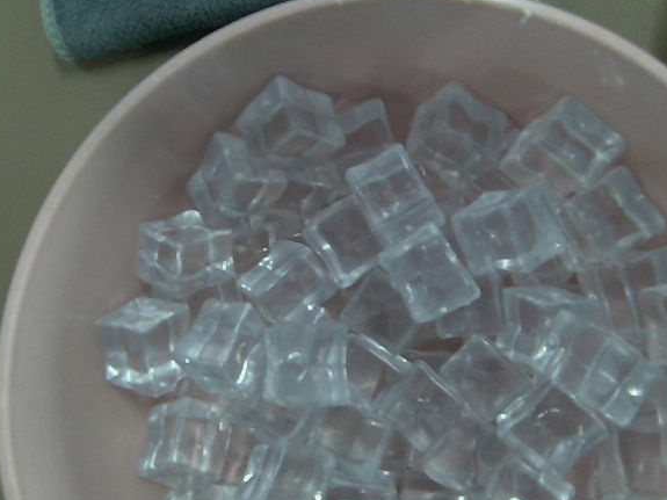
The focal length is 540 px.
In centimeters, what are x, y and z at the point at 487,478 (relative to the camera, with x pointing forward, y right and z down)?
(16.1, 4.6, 6.8)

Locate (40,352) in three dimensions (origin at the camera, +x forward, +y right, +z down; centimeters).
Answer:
(13.9, -7.7, 2.7)

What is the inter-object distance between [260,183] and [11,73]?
156 millimetres

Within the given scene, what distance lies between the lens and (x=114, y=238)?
0.512 ft

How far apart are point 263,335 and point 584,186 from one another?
0.350 feet

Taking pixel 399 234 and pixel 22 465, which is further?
pixel 399 234

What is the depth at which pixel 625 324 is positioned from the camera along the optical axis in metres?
0.159

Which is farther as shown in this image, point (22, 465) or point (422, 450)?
point (422, 450)

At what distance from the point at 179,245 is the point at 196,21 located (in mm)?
115

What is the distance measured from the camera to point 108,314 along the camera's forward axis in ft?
0.535

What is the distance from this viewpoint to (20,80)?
24.0 centimetres

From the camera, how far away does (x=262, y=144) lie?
0.164 m

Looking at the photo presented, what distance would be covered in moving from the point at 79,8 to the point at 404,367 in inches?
7.88

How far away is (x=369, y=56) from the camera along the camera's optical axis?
15.1 centimetres

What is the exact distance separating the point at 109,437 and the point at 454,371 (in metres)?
0.107

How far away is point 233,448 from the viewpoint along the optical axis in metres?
0.171

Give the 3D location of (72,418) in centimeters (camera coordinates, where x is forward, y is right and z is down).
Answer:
(14.8, -7.3, 4.7)

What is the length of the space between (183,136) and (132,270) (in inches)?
1.84

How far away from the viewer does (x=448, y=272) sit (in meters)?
0.167

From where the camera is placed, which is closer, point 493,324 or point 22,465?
point 22,465

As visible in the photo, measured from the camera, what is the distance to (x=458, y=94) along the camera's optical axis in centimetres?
16.1
